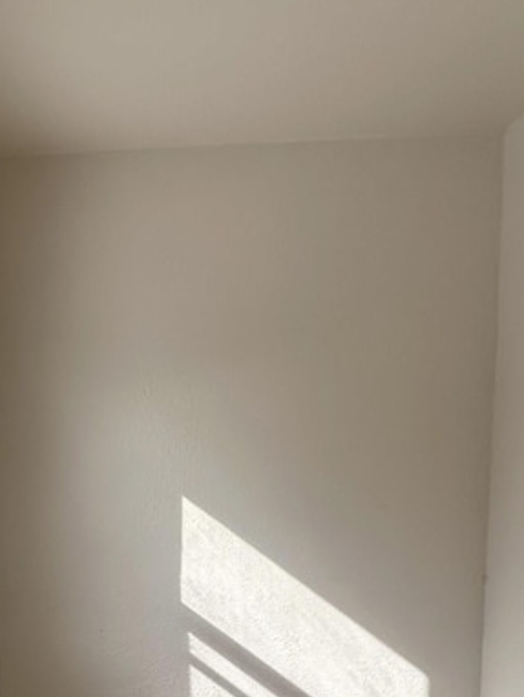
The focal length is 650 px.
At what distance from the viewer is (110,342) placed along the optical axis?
6.62 ft

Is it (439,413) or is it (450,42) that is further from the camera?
(439,413)

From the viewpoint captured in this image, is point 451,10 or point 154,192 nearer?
point 451,10

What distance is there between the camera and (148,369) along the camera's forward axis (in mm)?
2018

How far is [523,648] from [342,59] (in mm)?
1584

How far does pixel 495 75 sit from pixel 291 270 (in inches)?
26.1

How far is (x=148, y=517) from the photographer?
1960mm

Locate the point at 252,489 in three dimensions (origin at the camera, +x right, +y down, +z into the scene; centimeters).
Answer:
(-3, 45, 201)

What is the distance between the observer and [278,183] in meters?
2.14

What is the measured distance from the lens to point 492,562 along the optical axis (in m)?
2.04

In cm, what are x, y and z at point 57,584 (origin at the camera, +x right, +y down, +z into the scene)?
(-66, 76, 191)

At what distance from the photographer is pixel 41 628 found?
6.18 ft

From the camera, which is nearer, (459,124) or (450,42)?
(450,42)

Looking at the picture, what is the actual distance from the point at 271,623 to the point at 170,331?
97 cm

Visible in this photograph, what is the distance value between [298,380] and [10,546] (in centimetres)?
106

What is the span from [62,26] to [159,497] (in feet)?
4.06

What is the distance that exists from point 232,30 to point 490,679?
1888mm

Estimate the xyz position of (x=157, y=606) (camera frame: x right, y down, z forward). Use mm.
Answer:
(-329, 829, 1927)

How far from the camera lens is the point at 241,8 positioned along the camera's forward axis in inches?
58.8

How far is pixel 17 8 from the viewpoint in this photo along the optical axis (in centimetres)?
141

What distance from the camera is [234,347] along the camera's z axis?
206 centimetres
